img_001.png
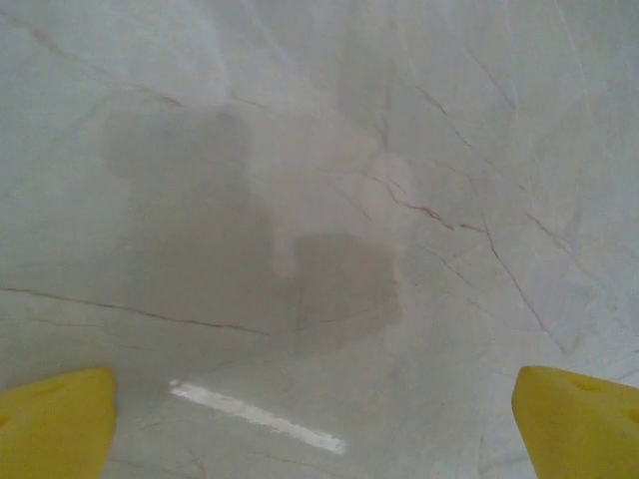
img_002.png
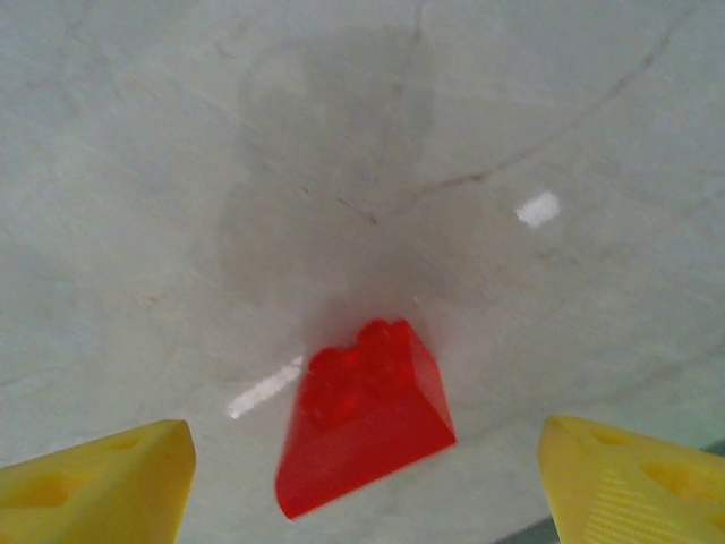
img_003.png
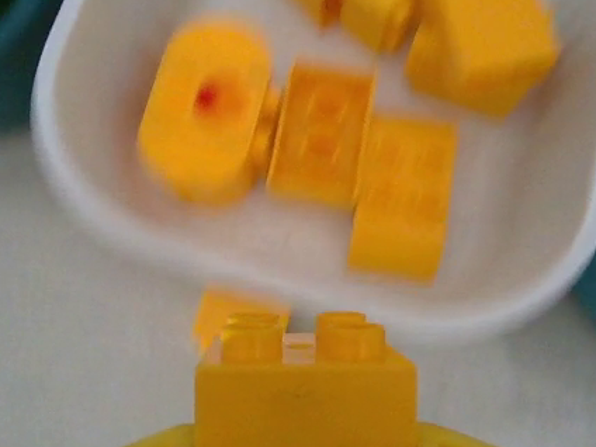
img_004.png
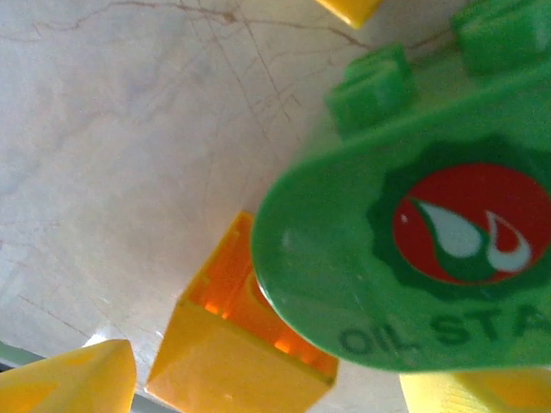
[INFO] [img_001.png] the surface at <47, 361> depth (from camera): 8.8 centimetres.
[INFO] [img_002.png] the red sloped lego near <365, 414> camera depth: 10.0 centimetres.
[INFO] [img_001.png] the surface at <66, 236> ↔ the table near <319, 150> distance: 6.0 centimetres.
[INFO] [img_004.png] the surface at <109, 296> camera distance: 12.6 centimetres.
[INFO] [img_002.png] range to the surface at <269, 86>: 10.1 centimetres.
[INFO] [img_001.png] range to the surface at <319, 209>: 10.0 centimetres.
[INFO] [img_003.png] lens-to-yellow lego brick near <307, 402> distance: 7.5 centimetres.
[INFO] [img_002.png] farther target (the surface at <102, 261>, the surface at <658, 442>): The surface at <102, 261>.
